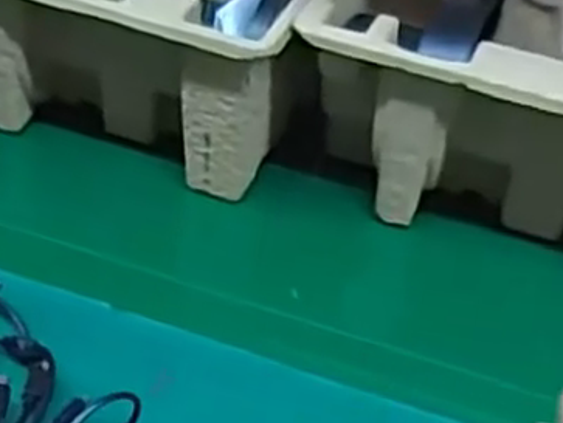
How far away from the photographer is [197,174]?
1.849 feet

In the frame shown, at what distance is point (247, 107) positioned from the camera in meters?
0.527

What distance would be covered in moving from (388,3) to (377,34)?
0.096 meters

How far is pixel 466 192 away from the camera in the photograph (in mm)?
593

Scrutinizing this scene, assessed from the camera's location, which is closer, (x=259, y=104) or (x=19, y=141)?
(x=259, y=104)

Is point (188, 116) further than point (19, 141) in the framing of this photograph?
No

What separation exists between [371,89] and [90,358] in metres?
0.192

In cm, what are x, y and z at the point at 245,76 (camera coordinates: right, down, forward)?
(-1.8, -6.5, 50.6)

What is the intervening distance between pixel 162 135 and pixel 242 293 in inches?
4.04

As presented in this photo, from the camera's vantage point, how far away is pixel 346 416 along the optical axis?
1.587 feet

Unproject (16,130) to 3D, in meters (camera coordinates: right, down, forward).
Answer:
(-0.156, -0.047, 0.601)

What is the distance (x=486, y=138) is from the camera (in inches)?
21.08

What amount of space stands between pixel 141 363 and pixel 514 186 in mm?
220

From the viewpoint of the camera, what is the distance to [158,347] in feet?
1.551

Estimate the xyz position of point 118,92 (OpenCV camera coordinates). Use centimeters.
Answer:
(-9.2, -6.7, 58.3)

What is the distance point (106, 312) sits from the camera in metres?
0.484

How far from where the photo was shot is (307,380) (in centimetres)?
48.9

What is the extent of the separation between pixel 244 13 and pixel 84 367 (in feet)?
0.650

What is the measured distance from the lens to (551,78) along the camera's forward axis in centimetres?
49.5

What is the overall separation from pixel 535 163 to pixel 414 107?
73 mm
